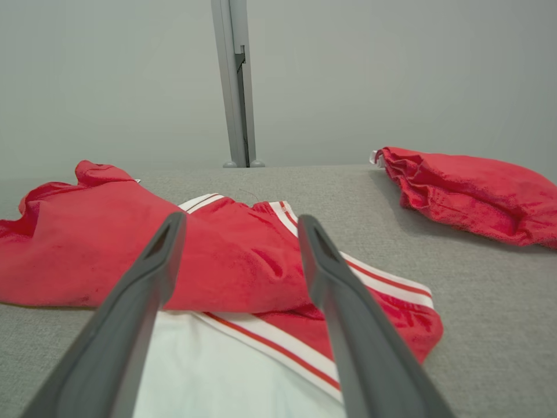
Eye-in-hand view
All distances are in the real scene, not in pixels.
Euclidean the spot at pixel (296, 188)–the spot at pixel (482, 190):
178 mm.
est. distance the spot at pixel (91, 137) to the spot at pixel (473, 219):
803 mm.
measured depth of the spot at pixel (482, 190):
262 mm.
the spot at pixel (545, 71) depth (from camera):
593 mm.
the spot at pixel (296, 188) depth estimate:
353 mm.
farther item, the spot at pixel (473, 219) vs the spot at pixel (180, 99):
The spot at pixel (180, 99).
